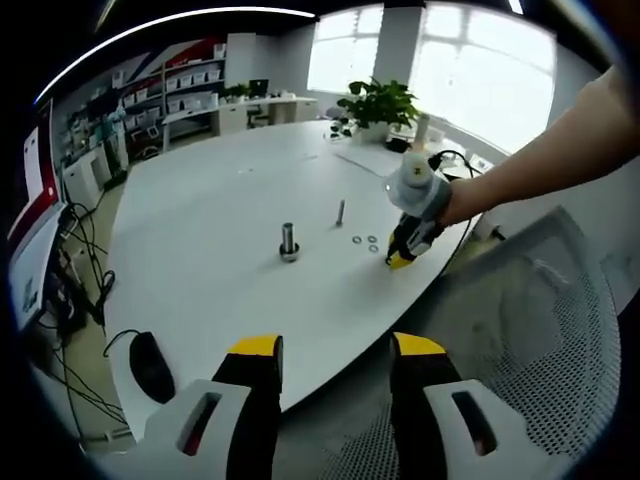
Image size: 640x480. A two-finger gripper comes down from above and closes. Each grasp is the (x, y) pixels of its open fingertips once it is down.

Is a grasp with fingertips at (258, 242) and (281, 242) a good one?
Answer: No

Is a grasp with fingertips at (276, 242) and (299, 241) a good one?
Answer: Yes

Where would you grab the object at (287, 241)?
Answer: [[277, 242], [298, 239]]

